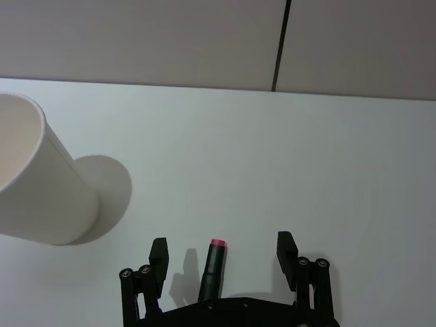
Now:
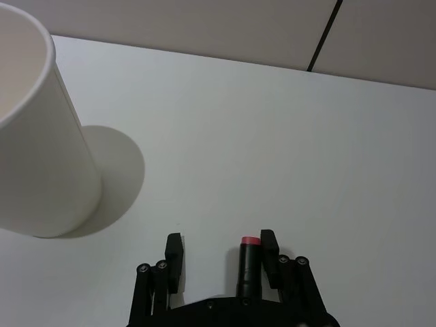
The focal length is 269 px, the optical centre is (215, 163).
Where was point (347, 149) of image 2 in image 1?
[296, 184]
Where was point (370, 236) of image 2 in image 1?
[310, 252]
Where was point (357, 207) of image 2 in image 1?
[301, 230]
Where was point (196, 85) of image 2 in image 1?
[182, 139]
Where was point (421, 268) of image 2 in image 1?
[348, 277]
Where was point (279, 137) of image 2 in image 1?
[243, 177]
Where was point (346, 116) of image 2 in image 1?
[297, 157]
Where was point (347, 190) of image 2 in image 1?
[293, 217]
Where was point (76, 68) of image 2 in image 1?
[95, 132]
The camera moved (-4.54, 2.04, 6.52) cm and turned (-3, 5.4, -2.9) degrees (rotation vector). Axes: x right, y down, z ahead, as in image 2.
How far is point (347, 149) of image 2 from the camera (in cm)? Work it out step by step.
In image 1: (296, 184)
Lens distortion: small
Corrected for the turn = (296, 184) rotated by (3, -5.4, 2.9) degrees = (268, 173)
Disparity in x = 268 − 347 = -79 px
Pixels from centre = 268 − 215 = 53 px
Depth = (focal length × move right − pixels from centre × move ahead) ÷ disparity = (269 × (-4.54) − 53 × 6.52) ÷ (-79) = (-1221.26 − 345.56) ÷ (-79) = -1566.82 ÷ (-79) = 19.8 cm
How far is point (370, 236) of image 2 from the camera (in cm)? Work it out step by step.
In image 1: (310, 252)
Lens distortion: small
Corrected for the turn = (310, 252) rotated by (3, -5.4, 2.9) degrees = (277, 238)
Disparity in x = 277 − 370 = -93 px
Pixels from centre = 277 − 215 = 62 px
Depth = (focal length × move right − pixels from centre × move ahead) ÷ disparity = (269 × (-4.54) − 62 × 6.52) ÷ (-93) = (-1221.26 − 404.24) ÷ (-93) = -1625.5 ÷ (-93) = 17.5 cm
